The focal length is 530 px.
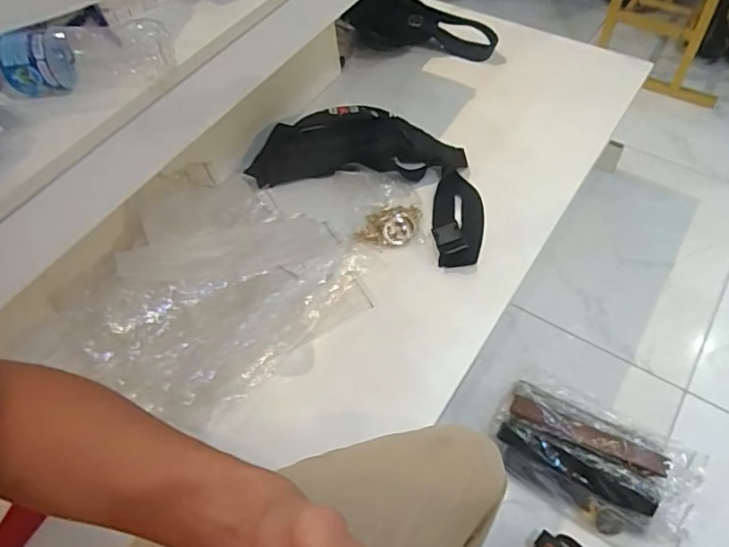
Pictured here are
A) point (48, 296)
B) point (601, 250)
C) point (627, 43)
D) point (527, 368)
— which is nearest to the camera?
point (48, 296)

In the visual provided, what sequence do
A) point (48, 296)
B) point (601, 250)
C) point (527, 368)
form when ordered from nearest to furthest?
point (48, 296) → point (527, 368) → point (601, 250)

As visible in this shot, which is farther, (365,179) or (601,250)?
(601,250)

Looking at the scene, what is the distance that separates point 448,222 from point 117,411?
1.944 ft

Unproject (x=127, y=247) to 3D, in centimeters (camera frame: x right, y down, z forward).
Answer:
(-33.6, -3.7, 78.4)

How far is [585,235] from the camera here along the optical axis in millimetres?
1184

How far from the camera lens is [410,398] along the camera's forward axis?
2.282 feet

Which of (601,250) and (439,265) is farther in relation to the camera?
(601,250)

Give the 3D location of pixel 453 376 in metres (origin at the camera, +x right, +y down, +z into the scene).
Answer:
(0.122, 0.140, 0.708)

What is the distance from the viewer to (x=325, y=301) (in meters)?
0.781

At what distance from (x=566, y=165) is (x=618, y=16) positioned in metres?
0.861

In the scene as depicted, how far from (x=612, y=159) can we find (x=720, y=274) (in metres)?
0.371

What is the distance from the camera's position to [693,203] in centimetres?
122.7

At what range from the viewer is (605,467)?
0.845 meters

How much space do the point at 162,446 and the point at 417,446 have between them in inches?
11.29

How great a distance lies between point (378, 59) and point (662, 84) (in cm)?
88.0

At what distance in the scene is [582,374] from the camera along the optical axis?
3.224 ft

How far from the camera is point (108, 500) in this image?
33.6 cm

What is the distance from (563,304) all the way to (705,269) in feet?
1.143

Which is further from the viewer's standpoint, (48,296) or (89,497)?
(48,296)

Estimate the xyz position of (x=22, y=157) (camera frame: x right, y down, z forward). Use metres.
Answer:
(-0.347, -0.118, 0.572)

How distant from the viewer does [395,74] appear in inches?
43.42

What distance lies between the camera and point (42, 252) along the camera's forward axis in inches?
22.65
